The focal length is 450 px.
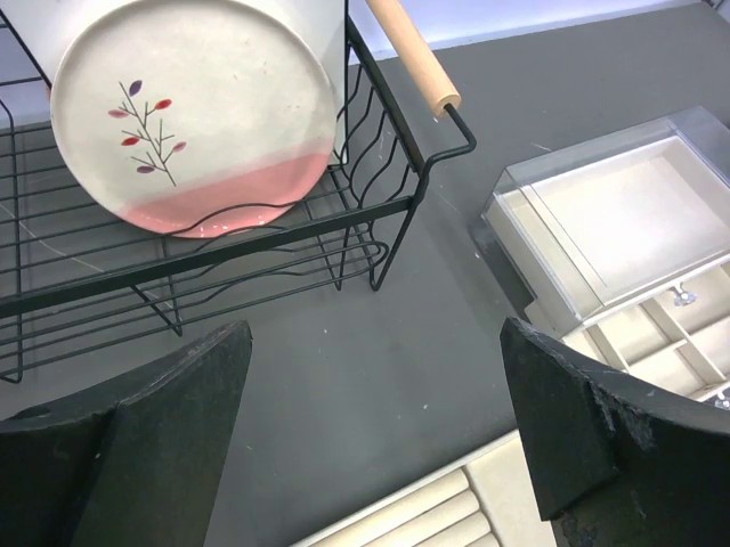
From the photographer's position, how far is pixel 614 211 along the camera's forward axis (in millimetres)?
414

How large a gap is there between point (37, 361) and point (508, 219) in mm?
403

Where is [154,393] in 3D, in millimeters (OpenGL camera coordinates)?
(-43, -24, -88)

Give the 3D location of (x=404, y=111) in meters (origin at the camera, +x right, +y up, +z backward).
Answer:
(0.040, 0.194, -0.529)

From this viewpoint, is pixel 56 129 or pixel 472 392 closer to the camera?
pixel 56 129

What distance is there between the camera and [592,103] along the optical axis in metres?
0.58

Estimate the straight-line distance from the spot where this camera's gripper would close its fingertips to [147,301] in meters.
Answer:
0.19

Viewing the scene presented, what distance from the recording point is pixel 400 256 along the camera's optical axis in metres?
0.43

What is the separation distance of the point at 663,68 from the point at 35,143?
786 millimetres

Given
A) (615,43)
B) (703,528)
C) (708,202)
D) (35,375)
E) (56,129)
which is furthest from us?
(615,43)

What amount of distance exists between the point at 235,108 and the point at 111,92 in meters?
0.09

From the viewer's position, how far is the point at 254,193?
0.41 meters

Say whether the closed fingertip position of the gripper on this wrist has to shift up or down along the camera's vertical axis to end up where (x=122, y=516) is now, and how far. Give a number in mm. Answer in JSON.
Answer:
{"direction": "down", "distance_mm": 24}

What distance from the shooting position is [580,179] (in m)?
0.41

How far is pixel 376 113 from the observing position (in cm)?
52.4

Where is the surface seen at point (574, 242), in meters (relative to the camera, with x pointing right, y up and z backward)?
(0.176, 0.028, -0.383)

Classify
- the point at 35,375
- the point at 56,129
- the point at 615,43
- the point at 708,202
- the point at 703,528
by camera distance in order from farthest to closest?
1. the point at 615,43
2. the point at 708,202
3. the point at 35,375
4. the point at 56,129
5. the point at 703,528

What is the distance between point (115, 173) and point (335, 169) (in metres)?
0.20

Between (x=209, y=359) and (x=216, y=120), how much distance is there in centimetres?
28.5

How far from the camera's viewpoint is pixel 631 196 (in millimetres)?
425

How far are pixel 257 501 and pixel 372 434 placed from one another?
3.86 inches

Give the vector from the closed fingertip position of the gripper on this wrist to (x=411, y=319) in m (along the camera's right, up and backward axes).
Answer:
(0.036, -0.022, -0.256)

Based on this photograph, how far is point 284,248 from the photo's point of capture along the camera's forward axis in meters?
0.42

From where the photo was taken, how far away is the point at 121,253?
403mm

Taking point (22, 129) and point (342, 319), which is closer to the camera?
point (342, 319)

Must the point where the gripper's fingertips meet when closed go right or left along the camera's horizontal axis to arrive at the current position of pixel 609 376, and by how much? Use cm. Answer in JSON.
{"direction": "right", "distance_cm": 5.0}

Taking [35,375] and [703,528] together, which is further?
[35,375]
